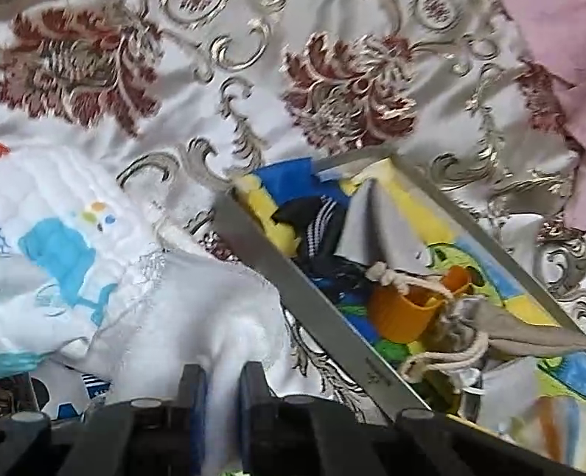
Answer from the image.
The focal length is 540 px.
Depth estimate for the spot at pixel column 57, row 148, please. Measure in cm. The camera is 28.5 cm from the spot at pixel column 57, row 148.
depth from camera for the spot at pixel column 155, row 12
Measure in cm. Roughly 50.8 cm.
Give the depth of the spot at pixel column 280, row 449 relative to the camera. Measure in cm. About 9.6 cm from the camera.
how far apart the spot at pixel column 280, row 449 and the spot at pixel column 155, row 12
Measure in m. Approximately 0.509 m.
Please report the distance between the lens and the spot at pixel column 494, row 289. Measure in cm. Approximately 51.0 cm.
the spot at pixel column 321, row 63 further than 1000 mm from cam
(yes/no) no
